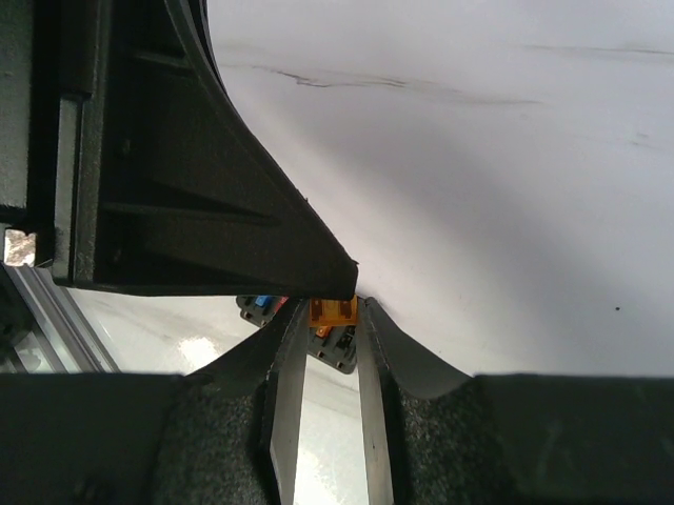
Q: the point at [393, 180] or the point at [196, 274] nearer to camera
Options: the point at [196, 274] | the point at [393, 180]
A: the point at [196, 274]
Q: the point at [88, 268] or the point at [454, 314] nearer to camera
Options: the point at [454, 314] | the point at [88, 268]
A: the point at [88, 268]
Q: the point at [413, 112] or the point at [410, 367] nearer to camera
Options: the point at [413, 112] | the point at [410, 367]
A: the point at [410, 367]
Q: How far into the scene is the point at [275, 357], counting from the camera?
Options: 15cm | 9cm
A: 9cm
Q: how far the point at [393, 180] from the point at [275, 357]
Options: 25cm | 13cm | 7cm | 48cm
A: 25cm
